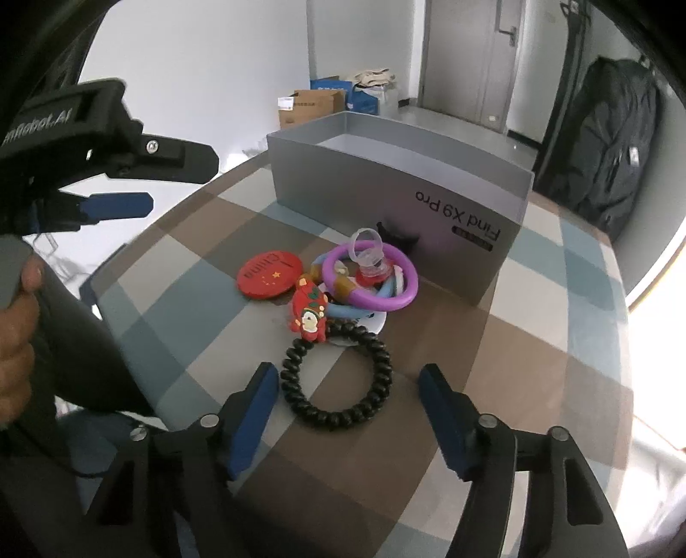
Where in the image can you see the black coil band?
(337, 378)

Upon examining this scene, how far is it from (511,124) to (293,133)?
2.474 metres

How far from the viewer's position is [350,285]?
127 mm

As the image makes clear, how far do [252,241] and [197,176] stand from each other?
3.65 inches

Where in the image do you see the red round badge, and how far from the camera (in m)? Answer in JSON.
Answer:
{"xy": [268, 275], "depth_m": 0.155}

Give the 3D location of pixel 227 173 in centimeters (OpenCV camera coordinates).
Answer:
(-14.1, -14.4, 25.6)

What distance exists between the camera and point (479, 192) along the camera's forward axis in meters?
0.188

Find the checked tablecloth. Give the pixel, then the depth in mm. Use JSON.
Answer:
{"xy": [536, 344], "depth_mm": 133}

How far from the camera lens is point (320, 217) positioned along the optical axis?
19.2cm

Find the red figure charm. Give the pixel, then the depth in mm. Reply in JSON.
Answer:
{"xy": [309, 316], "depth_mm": 118}

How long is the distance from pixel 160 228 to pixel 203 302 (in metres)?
0.124

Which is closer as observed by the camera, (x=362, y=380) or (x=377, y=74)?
(x=362, y=380)

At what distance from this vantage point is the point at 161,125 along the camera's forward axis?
1.979 feet

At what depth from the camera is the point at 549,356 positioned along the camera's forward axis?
0.127 m

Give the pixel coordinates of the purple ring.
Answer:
[369,275]

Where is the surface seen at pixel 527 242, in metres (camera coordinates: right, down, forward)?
(0.156, -0.049, 0.192)

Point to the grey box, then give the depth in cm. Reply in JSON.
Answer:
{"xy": [386, 206], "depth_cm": 14.7}

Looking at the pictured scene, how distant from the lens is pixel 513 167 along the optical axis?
155 mm

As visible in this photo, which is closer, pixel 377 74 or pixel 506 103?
pixel 377 74

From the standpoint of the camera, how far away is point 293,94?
93.3 cm

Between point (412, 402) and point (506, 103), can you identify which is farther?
point (506, 103)

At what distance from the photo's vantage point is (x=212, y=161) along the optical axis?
9.8 cm

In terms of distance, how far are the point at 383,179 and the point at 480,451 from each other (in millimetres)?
134
